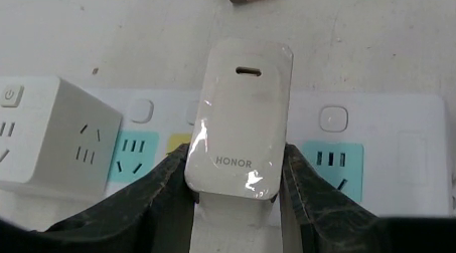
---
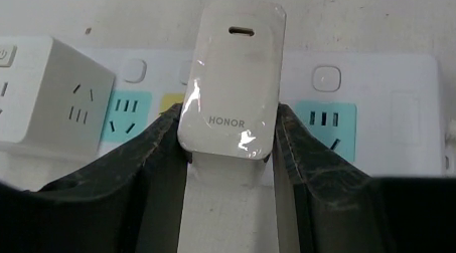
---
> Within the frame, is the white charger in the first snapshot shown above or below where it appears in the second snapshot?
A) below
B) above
A
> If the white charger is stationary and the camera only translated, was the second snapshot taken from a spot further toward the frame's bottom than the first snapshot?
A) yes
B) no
A
